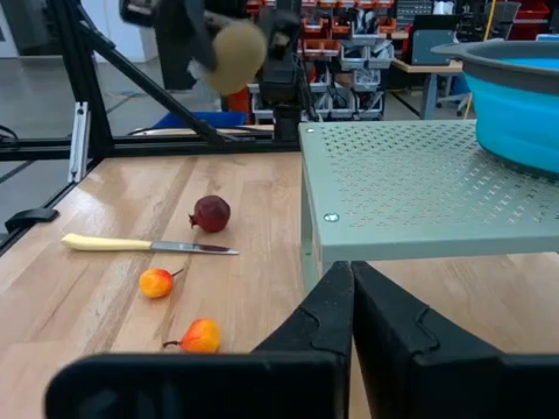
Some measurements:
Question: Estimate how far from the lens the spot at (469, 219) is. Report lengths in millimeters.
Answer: about 223 mm

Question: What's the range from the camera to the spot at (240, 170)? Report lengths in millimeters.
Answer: about 689 mm

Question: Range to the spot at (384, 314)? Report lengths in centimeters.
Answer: about 6.9 cm

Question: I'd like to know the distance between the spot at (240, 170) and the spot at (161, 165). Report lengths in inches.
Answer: about 5.9 in

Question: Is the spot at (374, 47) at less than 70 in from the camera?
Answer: no

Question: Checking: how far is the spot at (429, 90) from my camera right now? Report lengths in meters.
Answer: about 2.499 m

